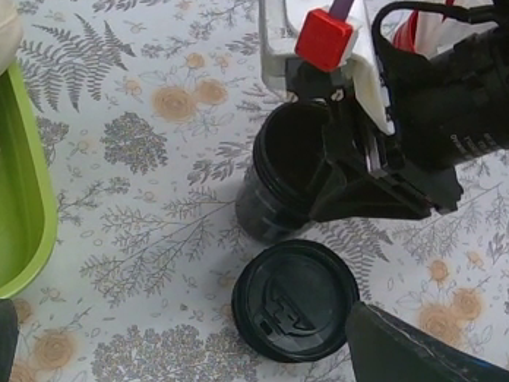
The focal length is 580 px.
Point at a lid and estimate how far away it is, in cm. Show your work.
Position in the image: (296, 300)
Edge pixels: (275, 361), (312, 242)
Apparent size = sqrt((312 - 275)^2 + (361 - 242)^2) = 125 px
Physical size: about 9.6 cm
Distance = focal length * physical size / apparent size = 580 * 9.6 / 125 = 44.5 cm
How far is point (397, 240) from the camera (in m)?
0.54
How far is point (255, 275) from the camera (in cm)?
44.3
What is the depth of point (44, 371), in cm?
42.0
